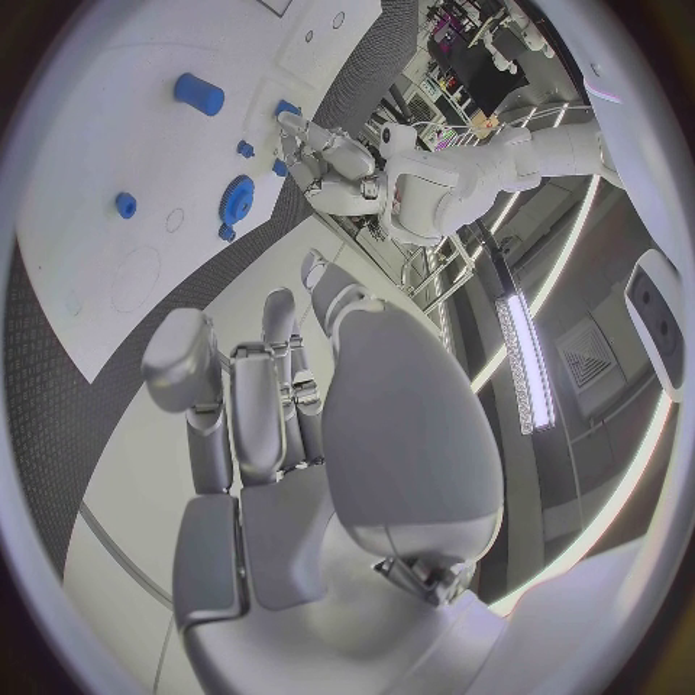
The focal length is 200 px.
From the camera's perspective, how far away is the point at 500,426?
1.803 metres

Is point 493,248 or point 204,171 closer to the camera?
point 204,171

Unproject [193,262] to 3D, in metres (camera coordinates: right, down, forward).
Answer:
(-0.207, -0.096, 0.220)

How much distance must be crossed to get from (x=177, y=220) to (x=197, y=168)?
5.0cm

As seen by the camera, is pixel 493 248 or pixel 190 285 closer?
pixel 190 285

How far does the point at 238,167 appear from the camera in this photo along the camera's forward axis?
0.187 meters

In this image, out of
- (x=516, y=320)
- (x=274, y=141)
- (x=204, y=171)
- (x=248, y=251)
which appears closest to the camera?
(x=204, y=171)

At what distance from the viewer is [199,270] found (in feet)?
0.823

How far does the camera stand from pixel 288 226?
565 mm

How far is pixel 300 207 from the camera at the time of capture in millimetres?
539

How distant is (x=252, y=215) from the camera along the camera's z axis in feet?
1.004

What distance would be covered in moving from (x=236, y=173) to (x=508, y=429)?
8.974ft

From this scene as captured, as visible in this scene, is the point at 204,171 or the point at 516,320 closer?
the point at 204,171

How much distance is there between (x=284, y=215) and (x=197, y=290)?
0.292m

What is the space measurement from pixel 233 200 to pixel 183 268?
100 mm

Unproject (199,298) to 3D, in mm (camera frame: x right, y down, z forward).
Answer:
(-258, -72, 299)

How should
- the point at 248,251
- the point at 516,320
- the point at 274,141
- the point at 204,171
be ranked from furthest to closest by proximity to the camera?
the point at 516,320 → the point at 248,251 → the point at 274,141 → the point at 204,171

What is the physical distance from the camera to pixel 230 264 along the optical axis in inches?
13.77

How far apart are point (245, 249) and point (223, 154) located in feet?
0.792

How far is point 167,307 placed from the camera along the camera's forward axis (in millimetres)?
213

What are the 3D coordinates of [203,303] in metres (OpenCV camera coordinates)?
(-0.269, -0.070, 0.326)

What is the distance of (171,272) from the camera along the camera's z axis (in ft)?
0.601

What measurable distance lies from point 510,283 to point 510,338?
0.514 ft
